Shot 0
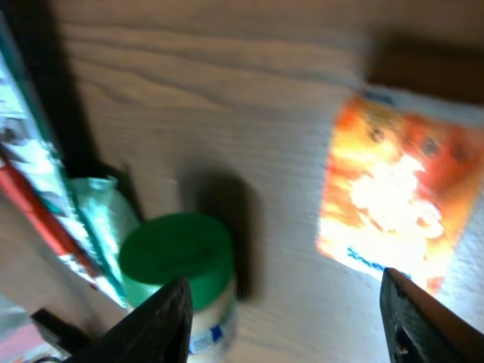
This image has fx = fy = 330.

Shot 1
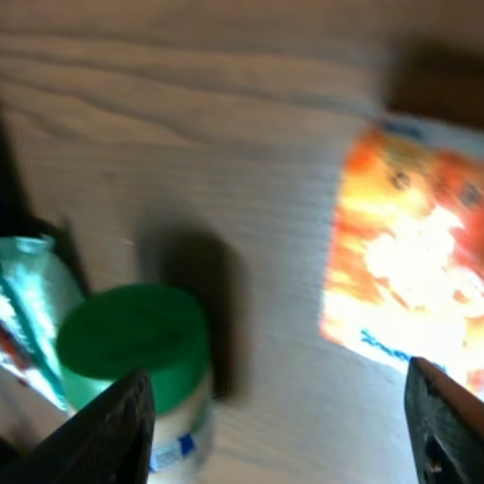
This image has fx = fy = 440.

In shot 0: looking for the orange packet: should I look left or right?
Right

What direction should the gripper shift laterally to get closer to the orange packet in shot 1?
Right

